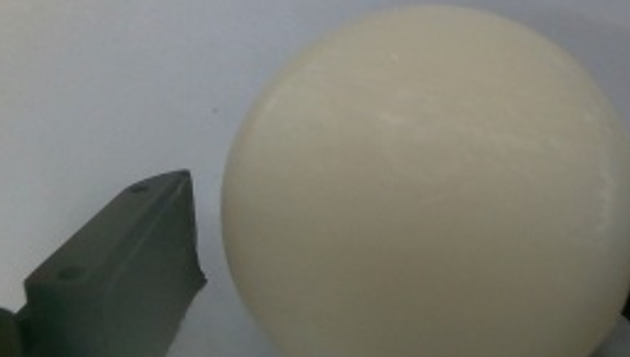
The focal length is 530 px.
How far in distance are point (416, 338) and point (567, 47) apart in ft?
0.256

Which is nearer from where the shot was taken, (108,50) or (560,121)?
(560,121)

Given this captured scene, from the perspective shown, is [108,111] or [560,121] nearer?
[560,121]

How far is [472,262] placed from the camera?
66mm

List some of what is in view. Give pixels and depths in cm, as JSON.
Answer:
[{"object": "ball", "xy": [430, 209], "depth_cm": 6.7}]

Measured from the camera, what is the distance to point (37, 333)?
6.7cm

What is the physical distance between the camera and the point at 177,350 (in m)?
0.124

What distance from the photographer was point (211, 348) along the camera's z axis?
122mm

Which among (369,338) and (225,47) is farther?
(225,47)

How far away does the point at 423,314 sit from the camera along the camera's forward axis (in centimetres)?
6.8

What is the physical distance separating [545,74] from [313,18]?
6.8 cm

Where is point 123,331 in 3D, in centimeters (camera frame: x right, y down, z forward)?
(-2.5, 2.0, 7.1)

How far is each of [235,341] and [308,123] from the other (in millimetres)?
67

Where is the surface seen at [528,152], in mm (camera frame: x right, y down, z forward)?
(27, -3, 66)

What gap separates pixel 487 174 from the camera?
0.066 metres

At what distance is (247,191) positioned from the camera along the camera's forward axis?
75 mm

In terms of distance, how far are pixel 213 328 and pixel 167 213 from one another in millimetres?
47

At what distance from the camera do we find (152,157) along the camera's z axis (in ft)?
0.430
